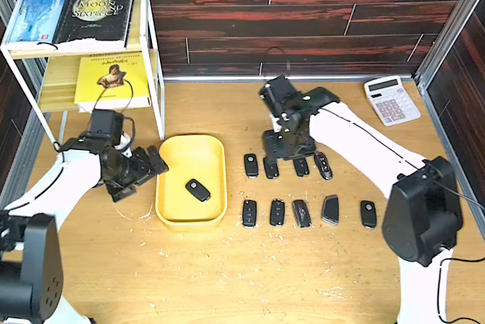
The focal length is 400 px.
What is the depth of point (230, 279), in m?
0.860
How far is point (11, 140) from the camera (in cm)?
108.4
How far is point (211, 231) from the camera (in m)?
0.927
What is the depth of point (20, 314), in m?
0.456
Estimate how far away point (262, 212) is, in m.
0.957
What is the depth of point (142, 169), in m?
0.817
